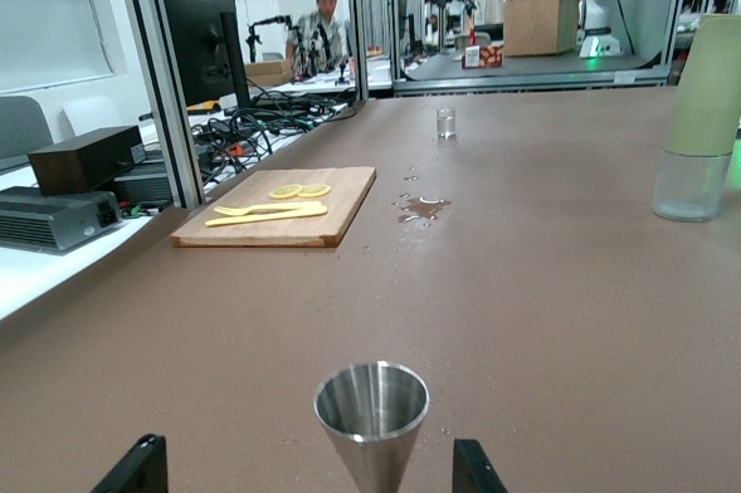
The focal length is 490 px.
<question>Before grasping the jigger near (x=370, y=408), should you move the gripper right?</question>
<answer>yes</answer>
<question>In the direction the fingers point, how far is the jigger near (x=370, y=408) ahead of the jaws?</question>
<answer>The gripper's remaining advance to be level with the jigger near (x=370, y=408) is 2.1 in.</answer>
